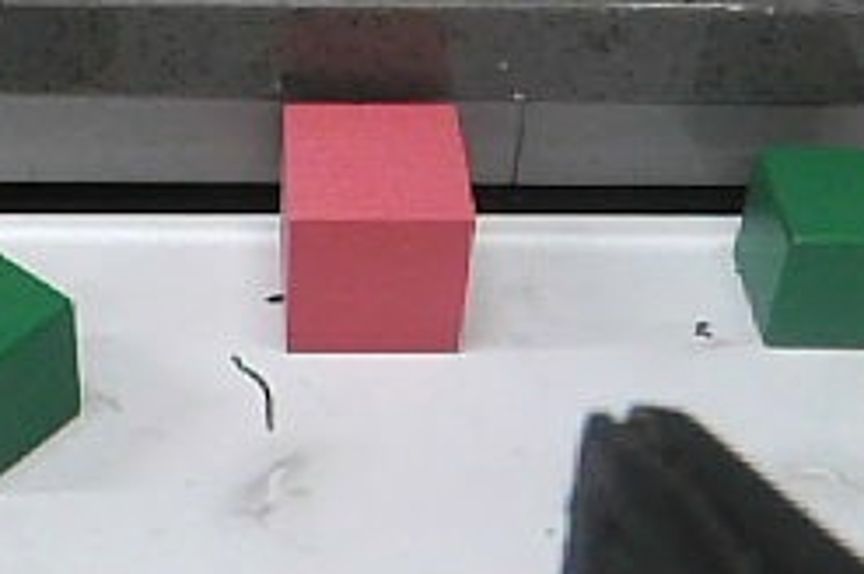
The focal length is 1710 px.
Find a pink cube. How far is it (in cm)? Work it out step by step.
Pixel: (376, 194)
Edges: (379, 106), (379, 351)
Apparent size = 351 - 106 = 245 px
Real size ≈ 8.2 cm
Depth = focal length · real size / apparent size = 1710 · 8.2 / 245 = 57.2 cm
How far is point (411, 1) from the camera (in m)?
0.573
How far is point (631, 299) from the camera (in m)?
0.596
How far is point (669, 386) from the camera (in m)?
0.563
